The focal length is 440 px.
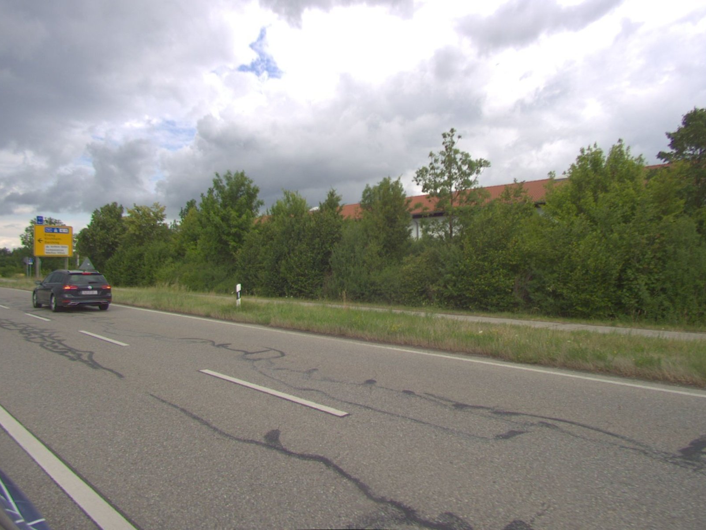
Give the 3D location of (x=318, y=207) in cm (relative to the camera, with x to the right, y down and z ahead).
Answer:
(-186, -300, 2369)

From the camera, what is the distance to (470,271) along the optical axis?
15808mm

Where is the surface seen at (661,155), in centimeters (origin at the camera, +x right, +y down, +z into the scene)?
(1318, -456, 1891)

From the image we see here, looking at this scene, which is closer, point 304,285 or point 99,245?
point 304,285

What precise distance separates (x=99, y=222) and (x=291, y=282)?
31736 millimetres

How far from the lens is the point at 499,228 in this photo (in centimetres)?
1632

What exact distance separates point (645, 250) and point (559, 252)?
2373 millimetres

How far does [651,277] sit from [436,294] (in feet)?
23.8

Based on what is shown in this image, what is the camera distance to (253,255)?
2566 centimetres

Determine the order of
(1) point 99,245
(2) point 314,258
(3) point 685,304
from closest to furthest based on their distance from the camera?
1. (3) point 685,304
2. (2) point 314,258
3. (1) point 99,245

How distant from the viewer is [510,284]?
15.7 meters

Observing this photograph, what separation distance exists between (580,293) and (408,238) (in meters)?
10.0

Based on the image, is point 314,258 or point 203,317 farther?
point 314,258

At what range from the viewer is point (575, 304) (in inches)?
533

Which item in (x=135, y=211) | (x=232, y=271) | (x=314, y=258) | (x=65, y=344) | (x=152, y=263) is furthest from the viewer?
(x=135, y=211)

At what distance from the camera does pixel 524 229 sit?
634 inches

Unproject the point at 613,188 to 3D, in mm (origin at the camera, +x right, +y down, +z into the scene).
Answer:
(9792, -2784, 16656)

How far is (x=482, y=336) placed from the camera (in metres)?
8.67

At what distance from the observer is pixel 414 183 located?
18963 millimetres

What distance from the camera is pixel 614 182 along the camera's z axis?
17058 mm

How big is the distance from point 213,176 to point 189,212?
1638cm

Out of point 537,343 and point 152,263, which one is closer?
point 537,343

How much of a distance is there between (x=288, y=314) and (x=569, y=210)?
12.5m
